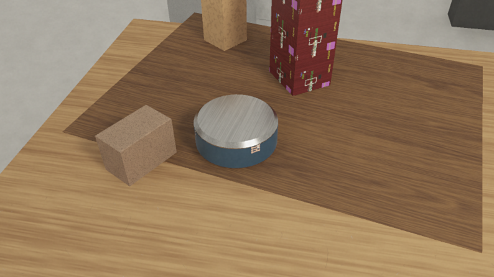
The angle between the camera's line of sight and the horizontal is 41 deg.
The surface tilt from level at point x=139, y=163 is 90 deg.
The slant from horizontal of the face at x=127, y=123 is 0 deg.
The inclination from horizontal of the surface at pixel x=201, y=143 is 90 deg.
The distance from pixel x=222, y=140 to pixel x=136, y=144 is 78 mm.
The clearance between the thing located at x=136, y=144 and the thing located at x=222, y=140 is 21 mm.
